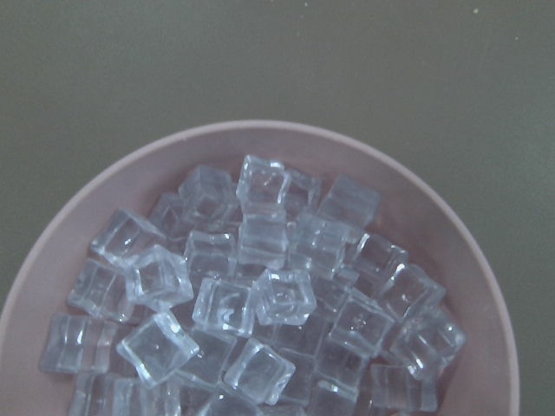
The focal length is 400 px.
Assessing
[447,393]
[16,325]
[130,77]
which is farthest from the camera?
[130,77]

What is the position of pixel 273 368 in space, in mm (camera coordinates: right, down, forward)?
(-2, 74, 188)

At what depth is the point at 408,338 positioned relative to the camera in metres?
0.181

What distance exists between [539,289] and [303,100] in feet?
0.651

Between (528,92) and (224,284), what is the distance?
10.10 inches

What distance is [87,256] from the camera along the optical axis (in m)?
0.182

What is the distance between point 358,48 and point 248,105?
0.091m

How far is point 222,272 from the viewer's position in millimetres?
190

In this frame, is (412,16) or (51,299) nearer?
(51,299)

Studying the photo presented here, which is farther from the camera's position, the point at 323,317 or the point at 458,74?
the point at 458,74

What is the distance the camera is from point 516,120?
0.927ft

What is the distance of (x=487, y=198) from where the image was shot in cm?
27.0

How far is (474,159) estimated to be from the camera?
27.5cm

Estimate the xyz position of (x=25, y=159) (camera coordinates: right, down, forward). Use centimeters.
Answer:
(-16.4, -3.3, 26.2)

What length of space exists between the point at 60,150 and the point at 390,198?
0.214 metres

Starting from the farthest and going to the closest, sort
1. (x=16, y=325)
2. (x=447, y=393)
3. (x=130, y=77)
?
(x=130, y=77), (x=447, y=393), (x=16, y=325)

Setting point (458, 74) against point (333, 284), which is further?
point (458, 74)

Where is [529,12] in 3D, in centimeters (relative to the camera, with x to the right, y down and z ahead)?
(18.9, -14.9, 30.1)

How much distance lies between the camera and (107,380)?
18.2 cm

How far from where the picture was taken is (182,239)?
0.637 feet

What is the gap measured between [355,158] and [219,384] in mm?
119

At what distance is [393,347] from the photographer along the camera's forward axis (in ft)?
0.607

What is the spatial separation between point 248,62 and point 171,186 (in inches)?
5.24
